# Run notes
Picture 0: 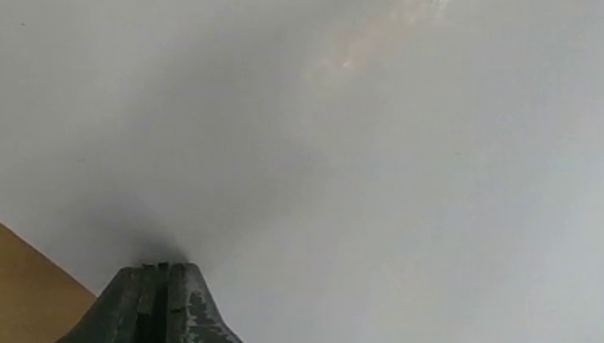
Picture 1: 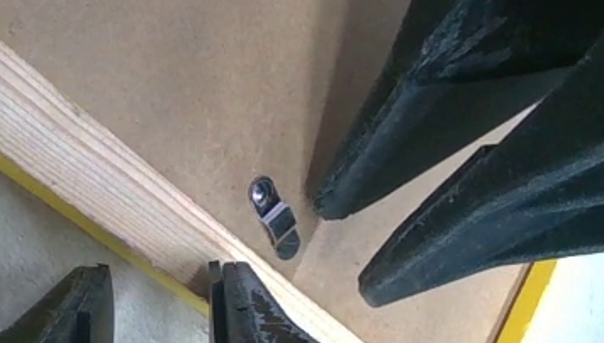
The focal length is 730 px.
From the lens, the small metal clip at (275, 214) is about seventeen centimetres away.
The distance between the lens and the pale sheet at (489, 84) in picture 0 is fourteen centimetres.
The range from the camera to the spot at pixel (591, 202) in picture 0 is fifteen centimetres.
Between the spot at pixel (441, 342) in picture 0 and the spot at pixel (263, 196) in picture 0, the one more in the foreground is the spot at pixel (263, 196) in picture 0.
